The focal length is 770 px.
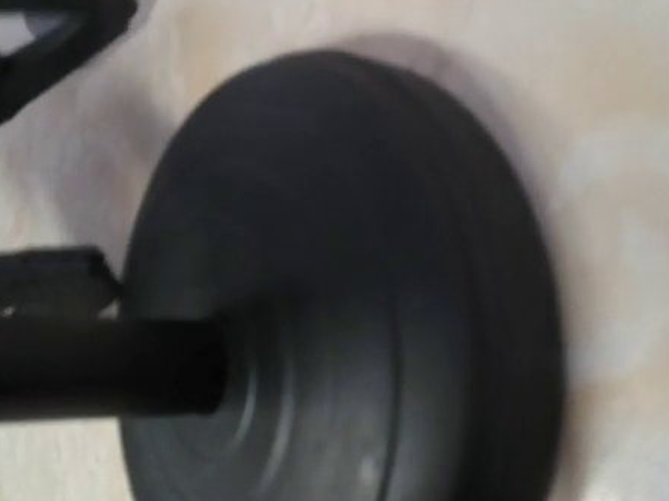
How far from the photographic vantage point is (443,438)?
9.1 cm

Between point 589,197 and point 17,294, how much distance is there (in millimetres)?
115

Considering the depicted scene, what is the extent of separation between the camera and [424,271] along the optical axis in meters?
0.097

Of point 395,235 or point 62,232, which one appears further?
point 62,232

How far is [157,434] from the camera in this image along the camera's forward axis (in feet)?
0.468

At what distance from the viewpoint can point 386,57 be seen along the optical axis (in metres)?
0.131

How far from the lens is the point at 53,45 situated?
21.4cm

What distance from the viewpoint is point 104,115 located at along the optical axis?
23.2cm

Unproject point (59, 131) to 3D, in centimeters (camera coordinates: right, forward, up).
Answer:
(-9.9, 26.5, 4.3)

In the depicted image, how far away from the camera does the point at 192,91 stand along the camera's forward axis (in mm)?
186

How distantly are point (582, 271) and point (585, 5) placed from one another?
0.037m

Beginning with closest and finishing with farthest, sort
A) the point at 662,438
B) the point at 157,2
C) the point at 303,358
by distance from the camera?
the point at 662,438 < the point at 303,358 < the point at 157,2

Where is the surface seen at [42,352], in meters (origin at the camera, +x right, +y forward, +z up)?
(-0.041, 0.104, -0.014)

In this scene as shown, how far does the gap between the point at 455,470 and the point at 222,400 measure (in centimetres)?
4.7

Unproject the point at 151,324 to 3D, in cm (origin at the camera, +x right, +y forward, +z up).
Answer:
(-2.9, 11.8, -1.2)

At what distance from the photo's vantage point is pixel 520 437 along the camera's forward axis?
0.307 feet

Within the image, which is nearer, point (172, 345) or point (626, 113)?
point (626, 113)

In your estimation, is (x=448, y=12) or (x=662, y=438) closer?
(x=662, y=438)

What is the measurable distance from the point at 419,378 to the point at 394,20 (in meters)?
0.067

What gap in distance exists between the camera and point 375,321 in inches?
3.92

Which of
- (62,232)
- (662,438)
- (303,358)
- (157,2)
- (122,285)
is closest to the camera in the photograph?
(662,438)

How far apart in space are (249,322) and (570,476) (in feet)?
0.174

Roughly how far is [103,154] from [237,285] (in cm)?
12.5
